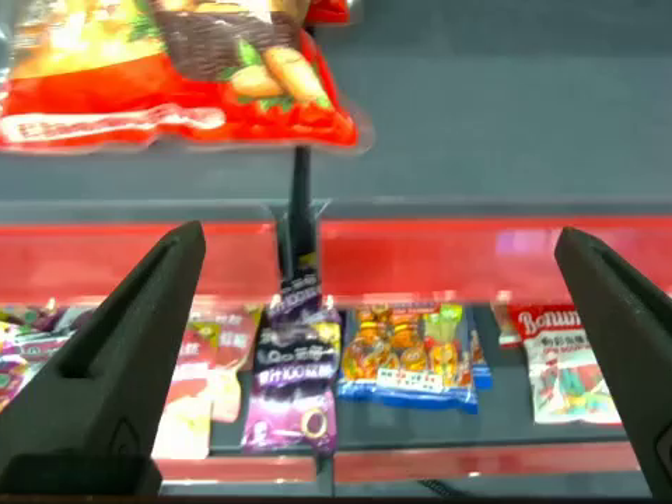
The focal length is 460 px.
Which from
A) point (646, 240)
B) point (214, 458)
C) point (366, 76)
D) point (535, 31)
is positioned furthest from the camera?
point (214, 458)

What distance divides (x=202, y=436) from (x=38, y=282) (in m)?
0.362

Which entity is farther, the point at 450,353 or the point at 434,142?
the point at 450,353

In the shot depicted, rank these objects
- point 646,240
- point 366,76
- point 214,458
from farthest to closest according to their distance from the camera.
point 214,458
point 366,76
point 646,240

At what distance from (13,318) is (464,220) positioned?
622 millimetres

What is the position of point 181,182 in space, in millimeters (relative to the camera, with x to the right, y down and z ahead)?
(-68, -30, 203)

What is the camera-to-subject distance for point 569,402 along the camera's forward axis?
1.682ft

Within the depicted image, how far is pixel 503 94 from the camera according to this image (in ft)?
0.798

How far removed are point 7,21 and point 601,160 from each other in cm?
28.8

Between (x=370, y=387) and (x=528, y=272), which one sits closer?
(x=528, y=272)

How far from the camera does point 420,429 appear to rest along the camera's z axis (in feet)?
1.667

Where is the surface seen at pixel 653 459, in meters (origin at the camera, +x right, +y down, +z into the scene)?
(0.062, 0.041, 0.088)

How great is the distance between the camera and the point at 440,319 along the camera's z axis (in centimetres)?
55.6

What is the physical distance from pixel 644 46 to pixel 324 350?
421mm

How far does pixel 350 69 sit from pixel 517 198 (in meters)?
0.123

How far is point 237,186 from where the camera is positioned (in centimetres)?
20.1

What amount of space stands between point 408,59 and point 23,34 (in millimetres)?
192

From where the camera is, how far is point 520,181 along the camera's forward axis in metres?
0.201

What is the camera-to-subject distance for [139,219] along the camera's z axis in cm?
19.6

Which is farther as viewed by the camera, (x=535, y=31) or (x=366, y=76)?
(x=535, y=31)

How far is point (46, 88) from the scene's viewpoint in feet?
0.705

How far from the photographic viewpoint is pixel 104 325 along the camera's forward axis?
0.090 metres

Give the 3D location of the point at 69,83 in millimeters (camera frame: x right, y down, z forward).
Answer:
(-121, -76, 211)
